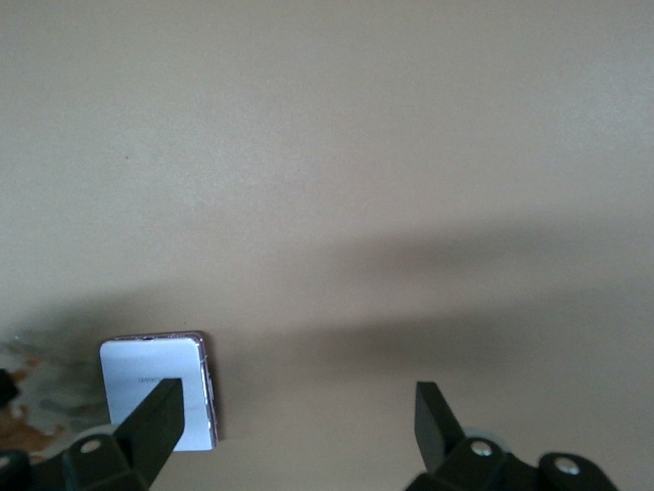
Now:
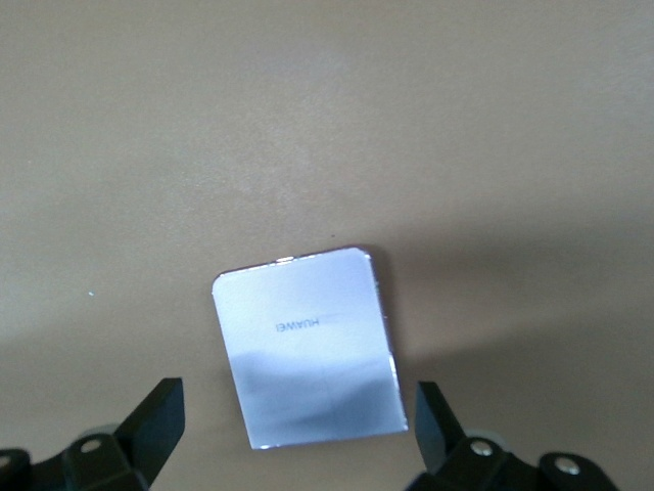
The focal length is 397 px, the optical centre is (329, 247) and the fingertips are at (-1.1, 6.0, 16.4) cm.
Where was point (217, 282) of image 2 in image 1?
[103, 346]
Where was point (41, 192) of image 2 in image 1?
out of view
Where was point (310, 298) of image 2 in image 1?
[160, 365]
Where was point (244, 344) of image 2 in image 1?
[117, 387]
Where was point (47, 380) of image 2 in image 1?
out of view
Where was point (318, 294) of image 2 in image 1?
[165, 363]
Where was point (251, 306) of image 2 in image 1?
[123, 364]
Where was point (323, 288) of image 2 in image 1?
[168, 360]
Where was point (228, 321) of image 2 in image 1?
[108, 372]
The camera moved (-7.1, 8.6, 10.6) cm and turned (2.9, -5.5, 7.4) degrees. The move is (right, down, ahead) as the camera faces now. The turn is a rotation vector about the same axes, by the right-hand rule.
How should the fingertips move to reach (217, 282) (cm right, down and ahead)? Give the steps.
In image 1: (103, 346)
Lens distortion: small
Corrected for the turn = (103, 346) rotated by (-2.9, 5.5, -7.4) degrees = (163, 388)
Parallax in y = 388 - 282 = 106 px
Pixels from centre = 388 - 247 = 141 px
Depth = (focal length * move down - pixels from centre * move ahead) / parallax = (397 * 8.6 - 141 * 10.6) / 106 = (3414.2 - 1494.6) / 106 = 1919.6 / 106 = 18.1 cm
Right of the camera = (x - centre x) * depth / focal length = (217 - 329) * 18.1 / 397 = -5.1 cm
Down from the camera = (y - centre y) * depth / focal length = (282 - 247) * 18.1 / 397 = 1.6 cm
From the fingertips = (right, down, depth) - fingertips = (-5.1, 1.6, 18.1) - (-1.1, 6.0, 16.4) = (-4.0, -4.4, 1.7) cm
Is that point where the fingertips would close? no
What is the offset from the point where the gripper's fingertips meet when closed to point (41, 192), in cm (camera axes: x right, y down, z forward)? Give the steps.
In image 1: out of view, so can't triangulate
Depth by eye: about 20.4 cm
Right of the camera: about -15.0 cm
Down from the camera: about -2.8 cm
From the fingertips = (right, down, depth) - fingertips = (-15.0, -2.8, 20.4) - (-1.1, 6.0, 16.4) = (-13.9, -8.8, 4.0) cm
Is that point where the fingertips would close? no
